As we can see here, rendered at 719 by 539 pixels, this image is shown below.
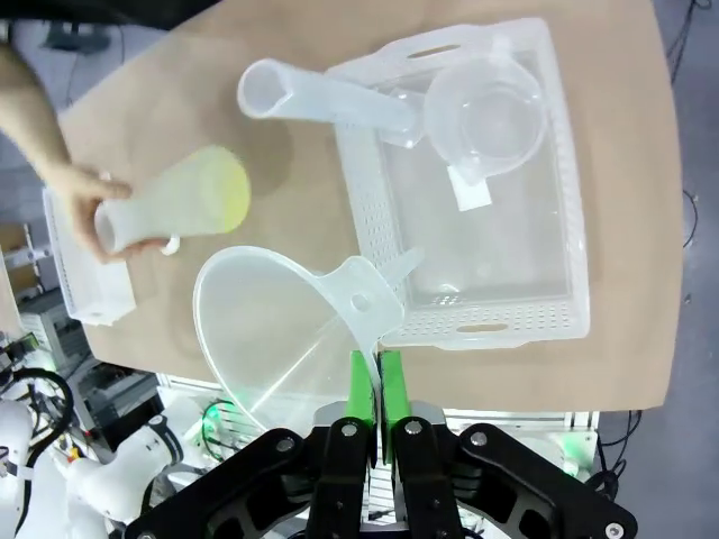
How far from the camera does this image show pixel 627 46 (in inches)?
11.93

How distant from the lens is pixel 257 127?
1.647ft

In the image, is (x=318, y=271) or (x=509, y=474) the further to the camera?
(x=318, y=271)

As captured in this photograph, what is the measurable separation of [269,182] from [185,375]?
42.8cm

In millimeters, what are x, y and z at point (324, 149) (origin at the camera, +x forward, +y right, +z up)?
(473, -44, 150)

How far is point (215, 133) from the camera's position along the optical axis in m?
0.53

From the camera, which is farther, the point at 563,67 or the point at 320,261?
the point at 320,261

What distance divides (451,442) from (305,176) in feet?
1.43

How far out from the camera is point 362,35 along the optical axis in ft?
1.36

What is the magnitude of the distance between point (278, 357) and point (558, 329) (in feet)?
0.91

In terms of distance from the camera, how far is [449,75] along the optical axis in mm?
391

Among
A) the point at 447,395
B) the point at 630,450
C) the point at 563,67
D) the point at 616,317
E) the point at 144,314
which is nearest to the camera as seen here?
the point at 563,67

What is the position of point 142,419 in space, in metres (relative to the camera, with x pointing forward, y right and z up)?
(2.208, -1.382, -0.912)

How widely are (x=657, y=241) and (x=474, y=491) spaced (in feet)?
1.27

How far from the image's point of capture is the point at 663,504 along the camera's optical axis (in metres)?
1.21

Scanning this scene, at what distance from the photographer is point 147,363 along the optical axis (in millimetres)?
767

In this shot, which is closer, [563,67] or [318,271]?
[563,67]

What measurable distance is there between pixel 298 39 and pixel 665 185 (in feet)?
1.49

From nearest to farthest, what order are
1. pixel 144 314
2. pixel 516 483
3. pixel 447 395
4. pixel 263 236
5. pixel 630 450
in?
pixel 516 483 → pixel 447 395 → pixel 263 236 → pixel 144 314 → pixel 630 450

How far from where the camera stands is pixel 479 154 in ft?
1.32

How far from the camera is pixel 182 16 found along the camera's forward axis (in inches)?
19.53

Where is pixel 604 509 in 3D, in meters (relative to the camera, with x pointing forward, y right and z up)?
(0.070, 0.055, -0.053)

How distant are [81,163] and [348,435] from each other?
34.79 inches
